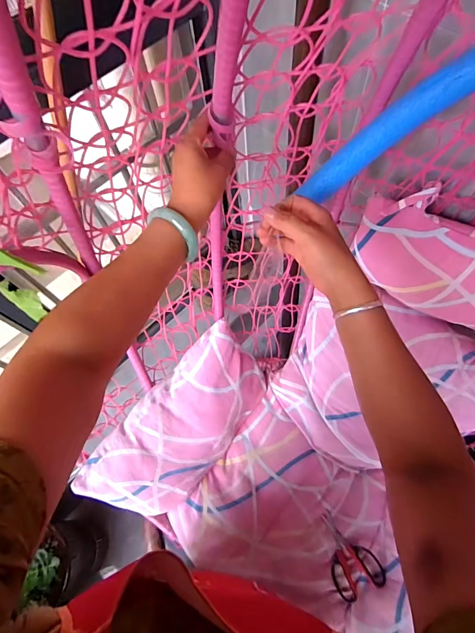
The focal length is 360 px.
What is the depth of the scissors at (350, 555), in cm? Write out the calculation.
Edge pixels: (327, 511), (365, 582)
Actual size across the line of sight ≈ 16.5 cm
Size in pixels = √((365 − 327)² + (582 − 511)²) = 81 px
Distance = focal length × actual size / size in pixels = 360 × 16.5 / 81 = 73.3 cm
